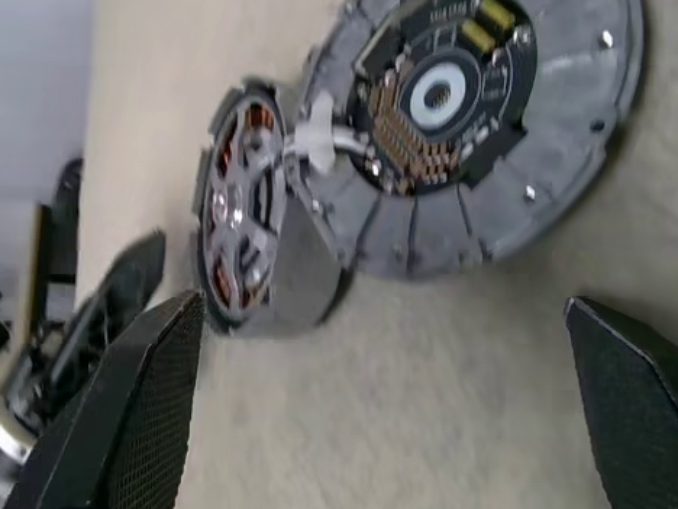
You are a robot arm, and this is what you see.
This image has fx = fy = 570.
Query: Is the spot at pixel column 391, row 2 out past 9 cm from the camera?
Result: Yes.
